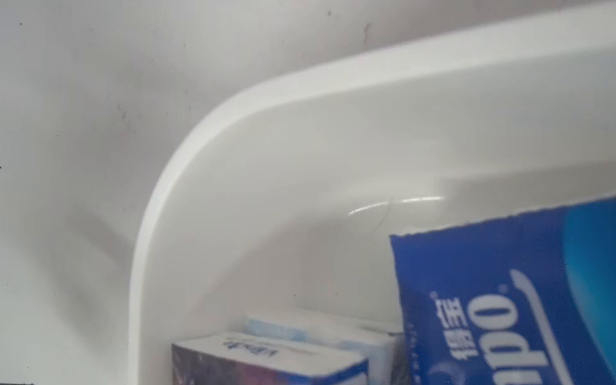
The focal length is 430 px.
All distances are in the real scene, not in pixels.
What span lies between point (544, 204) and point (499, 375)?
0.04 m

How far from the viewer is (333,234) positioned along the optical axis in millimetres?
135

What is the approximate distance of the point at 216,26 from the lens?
170mm

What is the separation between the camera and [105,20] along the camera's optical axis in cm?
21.0

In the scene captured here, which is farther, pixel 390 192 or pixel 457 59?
pixel 390 192

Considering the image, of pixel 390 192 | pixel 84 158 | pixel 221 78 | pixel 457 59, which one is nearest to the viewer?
pixel 457 59

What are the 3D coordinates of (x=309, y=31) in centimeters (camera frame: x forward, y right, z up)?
(14.8, -0.1, 4.7)

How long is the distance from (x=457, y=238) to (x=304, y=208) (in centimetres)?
5.2

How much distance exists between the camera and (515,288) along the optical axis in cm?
9.2

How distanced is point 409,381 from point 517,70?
0.237 feet

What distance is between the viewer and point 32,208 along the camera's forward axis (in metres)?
0.24

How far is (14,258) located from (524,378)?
0.29m

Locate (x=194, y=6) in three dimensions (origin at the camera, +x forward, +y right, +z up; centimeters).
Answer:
(17.7, -4.6, 6.8)

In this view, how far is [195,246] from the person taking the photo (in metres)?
0.11

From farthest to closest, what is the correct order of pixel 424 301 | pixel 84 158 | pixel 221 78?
pixel 84 158
pixel 221 78
pixel 424 301

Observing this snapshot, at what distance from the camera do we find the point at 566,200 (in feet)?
0.36

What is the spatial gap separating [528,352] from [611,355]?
1.3 cm

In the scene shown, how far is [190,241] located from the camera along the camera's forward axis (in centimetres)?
10.8

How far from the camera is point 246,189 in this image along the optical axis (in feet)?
0.38

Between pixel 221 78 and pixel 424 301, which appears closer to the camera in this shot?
pixel 424 301

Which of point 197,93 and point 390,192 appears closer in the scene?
point 390,192

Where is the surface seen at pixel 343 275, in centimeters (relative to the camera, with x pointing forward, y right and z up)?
(13.2, 1.0, -2.4)

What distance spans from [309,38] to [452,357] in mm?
100
